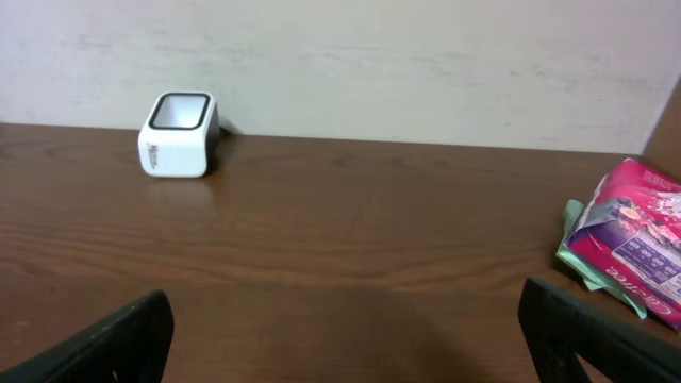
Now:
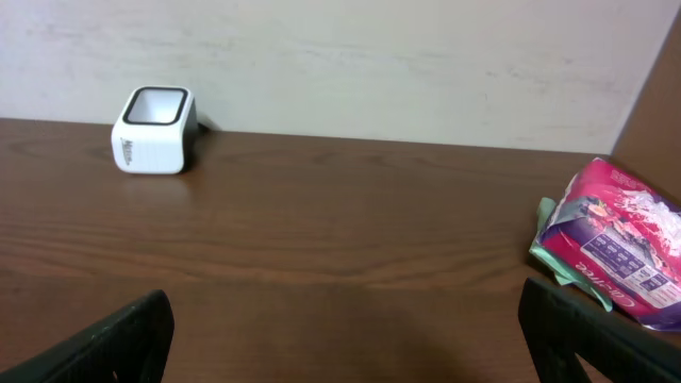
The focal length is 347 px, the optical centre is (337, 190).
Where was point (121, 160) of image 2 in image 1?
[147, 164]
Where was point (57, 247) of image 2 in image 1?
[89, 248]
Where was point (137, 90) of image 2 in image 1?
[162, 96]
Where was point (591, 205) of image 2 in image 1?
[622, 208]
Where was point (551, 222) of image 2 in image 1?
[579, 225]
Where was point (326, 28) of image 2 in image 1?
[345, 31]
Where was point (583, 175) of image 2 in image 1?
[613, 176]
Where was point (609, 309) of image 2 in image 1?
[643, 316]
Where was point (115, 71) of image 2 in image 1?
[141, 78]
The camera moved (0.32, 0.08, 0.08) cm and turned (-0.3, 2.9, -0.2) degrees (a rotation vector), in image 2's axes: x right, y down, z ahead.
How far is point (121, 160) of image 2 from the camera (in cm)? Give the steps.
In image 1: (147, 164)
Lens distortion: small
Corrected for the turn = (147, 164) rotated by (0.3, -2.9, 0.2) degrees = (124, 161)
Disparity in x = 124 − 121 = 3 px, too small to triangulate
Depth ≈ 43.2 cm
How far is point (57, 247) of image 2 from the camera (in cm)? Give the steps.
In image 1: (89, 248)
Lens distortion: small
Corrected for the turn = (89, 248) rotated by (0.3, -2.9, 0.2) degrees = (61, 247)
Disparity in x = 61 − 57 = 4 px, too small to triangulate
Depth ≈ 33.4 cm
